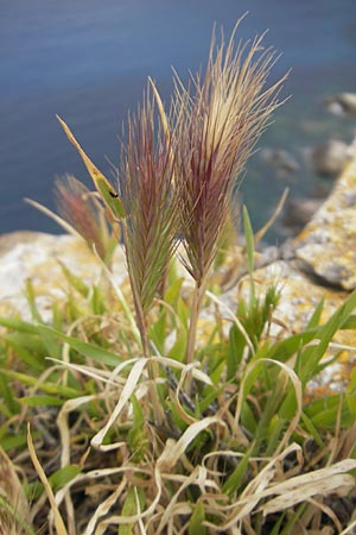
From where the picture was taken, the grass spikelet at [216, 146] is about ten inches away.
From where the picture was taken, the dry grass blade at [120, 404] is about eleven inches away.
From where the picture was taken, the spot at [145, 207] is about ten inches away.
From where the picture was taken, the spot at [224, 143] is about ten inches away.
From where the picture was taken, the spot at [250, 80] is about ten inches away.
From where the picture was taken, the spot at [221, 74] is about ten inches away.
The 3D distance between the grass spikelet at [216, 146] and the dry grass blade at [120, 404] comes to three inches.
